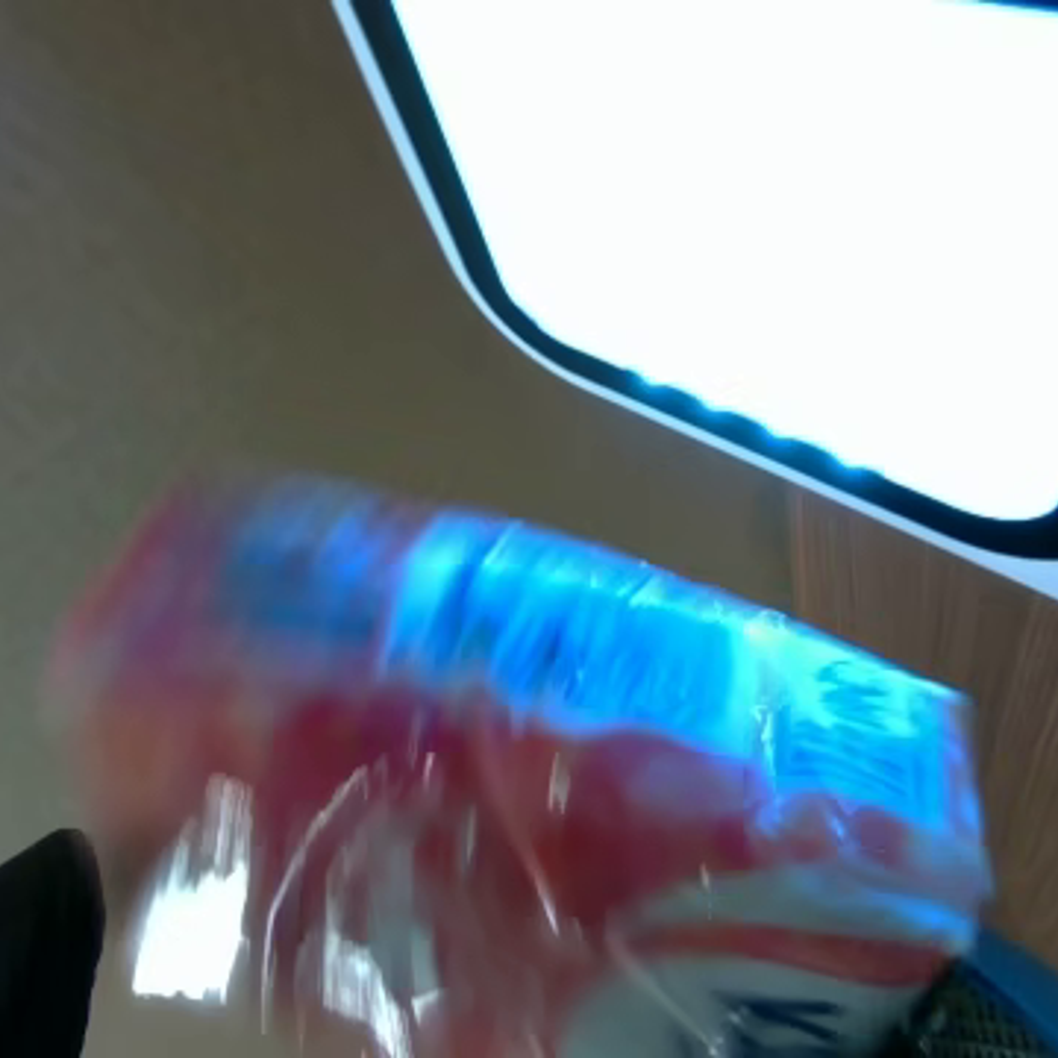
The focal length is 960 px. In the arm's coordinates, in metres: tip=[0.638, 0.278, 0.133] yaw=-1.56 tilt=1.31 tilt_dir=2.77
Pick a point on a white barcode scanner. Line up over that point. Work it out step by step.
White barcode scanner: pixel (962, 248)
Where the gripper would land: (1012, 481)
Error right in the image ≈ -0.023 m
Error up in the image ≈ 0.018 m
Image right, in the arm's axes = (cos(yaw), sin(yaw)) = (cos(-1.56), sin(-1.56)) = (0.011, -1.000)
Image up, in the arm's axes = (-sin(yaw), cos(yaw)) = (1.000, 0.011)
Move = error right × image right + error up × image up = -0.023 × (0.011, -1.000) + 0.018 × (1.000, 0.011) = (0.018, 0.023) m
Target = tip + move = (0.638, 0.278) + (0.018, 0.023) = (0.656, 0.301) m
Distance to move = √(0.018² + 0.023²) = 0.029 m
Lined up before moving (within 0.02 m)? 0.029 ≥ 0.02, so no
